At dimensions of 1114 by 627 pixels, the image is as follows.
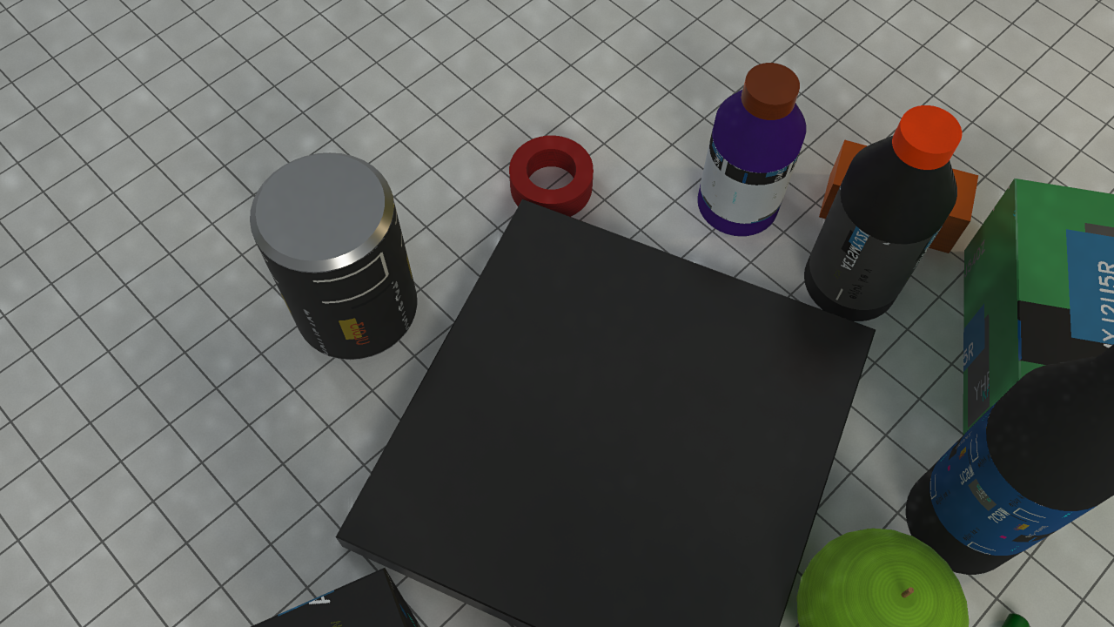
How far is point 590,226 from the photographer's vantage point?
1.999 ft

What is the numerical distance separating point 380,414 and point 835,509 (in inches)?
10.30

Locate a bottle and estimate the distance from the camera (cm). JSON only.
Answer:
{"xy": [885, 216], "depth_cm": 51.1}

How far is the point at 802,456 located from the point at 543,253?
0.19m

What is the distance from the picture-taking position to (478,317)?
579 millimetres

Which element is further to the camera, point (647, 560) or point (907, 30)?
point (907, 30)

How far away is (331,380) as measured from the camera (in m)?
0.58

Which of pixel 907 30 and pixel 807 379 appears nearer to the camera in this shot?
pixel 807 379

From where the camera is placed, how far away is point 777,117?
54.6cm

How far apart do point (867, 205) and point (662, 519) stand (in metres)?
0.20

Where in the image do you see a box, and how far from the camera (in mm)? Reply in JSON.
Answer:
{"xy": [614, 439], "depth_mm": 544}

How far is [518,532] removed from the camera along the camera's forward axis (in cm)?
51.9

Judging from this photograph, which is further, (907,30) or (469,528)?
(907,30)

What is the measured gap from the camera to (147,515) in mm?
544

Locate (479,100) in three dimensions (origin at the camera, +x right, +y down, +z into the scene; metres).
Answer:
(-0.054, -0.147, 0.682)

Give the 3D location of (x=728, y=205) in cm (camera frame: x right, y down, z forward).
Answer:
(10.5, -6.6, 60.6)

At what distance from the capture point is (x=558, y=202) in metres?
0.62

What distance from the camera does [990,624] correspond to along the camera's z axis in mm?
518

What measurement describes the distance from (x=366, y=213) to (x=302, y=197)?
36 mm
